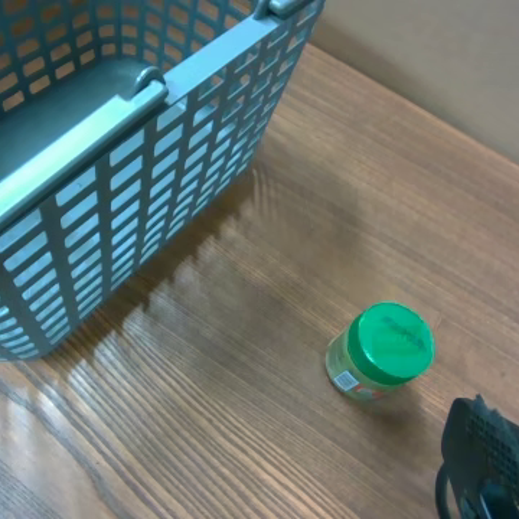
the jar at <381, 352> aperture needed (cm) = 6.2
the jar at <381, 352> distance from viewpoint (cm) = 37.5
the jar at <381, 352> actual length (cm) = 9.5
